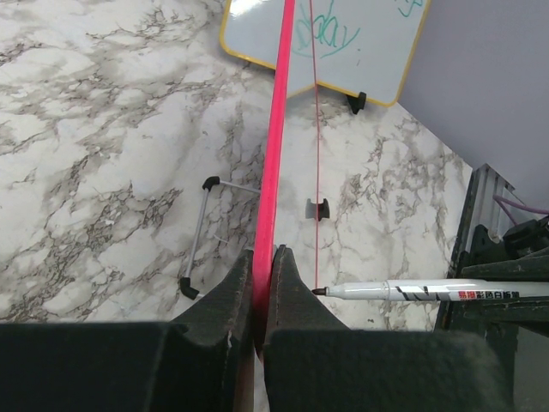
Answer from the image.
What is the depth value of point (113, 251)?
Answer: It's about 14.4 inches away.
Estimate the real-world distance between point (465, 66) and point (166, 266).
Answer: My estimate is 28.0 inches.
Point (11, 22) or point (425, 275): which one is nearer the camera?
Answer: Point (11, 22) is closer to the camera.
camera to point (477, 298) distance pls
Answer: It's roughly 6.7 inches from the lens.
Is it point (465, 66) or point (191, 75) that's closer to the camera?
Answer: That would be point (191, 75).
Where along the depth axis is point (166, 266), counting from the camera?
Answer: It's about 15.1 inches away.
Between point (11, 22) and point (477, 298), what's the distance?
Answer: It's about 22.3 inches.
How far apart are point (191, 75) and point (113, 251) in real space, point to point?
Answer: Roughly 11.8 inches.
